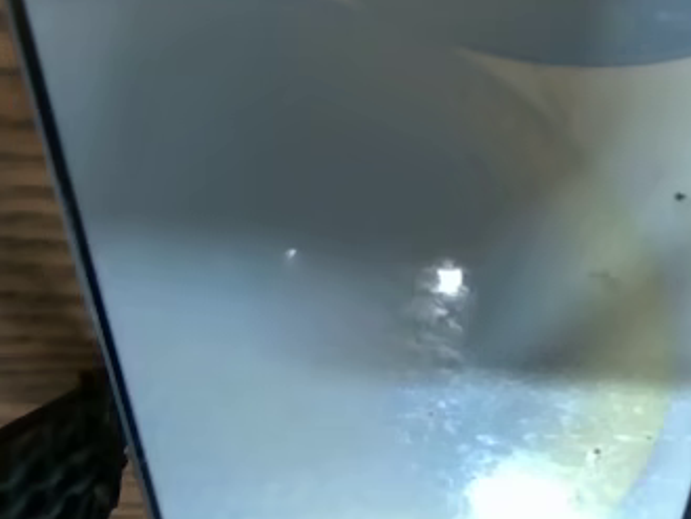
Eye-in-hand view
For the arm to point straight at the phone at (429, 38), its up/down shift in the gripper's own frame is 2.2 inches up.
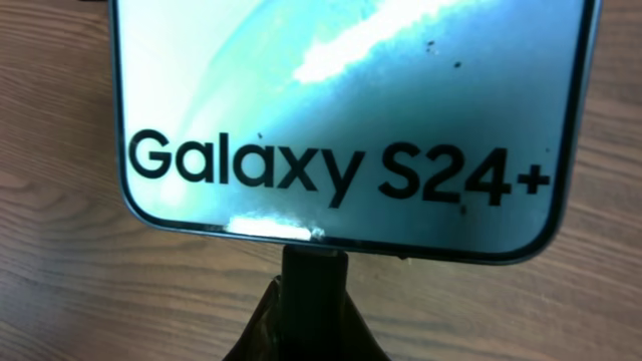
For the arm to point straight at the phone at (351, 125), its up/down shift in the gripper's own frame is 2.3 inches up.
